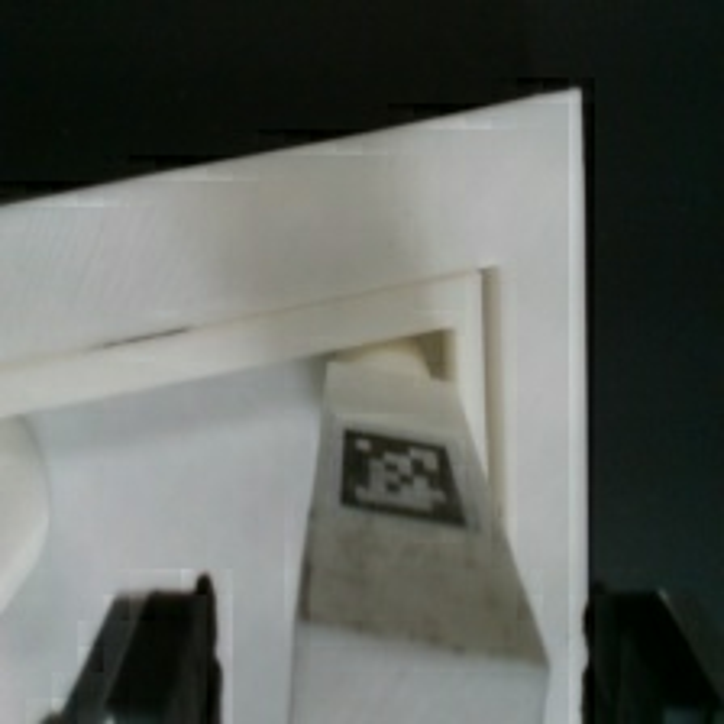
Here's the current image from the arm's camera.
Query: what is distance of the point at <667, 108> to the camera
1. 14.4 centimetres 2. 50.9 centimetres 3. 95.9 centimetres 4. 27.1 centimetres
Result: 1
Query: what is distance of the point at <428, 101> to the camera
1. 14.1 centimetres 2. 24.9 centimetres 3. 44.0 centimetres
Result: 1
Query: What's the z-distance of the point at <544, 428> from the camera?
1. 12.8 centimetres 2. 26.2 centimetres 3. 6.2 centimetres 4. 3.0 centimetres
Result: 1
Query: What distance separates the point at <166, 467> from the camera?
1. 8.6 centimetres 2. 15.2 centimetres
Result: 2
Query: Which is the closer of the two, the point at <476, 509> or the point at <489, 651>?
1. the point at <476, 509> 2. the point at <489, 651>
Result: 2
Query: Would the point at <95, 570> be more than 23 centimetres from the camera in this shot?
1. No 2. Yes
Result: 1
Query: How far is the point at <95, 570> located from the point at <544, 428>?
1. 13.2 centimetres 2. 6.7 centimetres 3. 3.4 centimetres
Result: 1
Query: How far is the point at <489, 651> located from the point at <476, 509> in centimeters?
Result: 2.4 centimetres
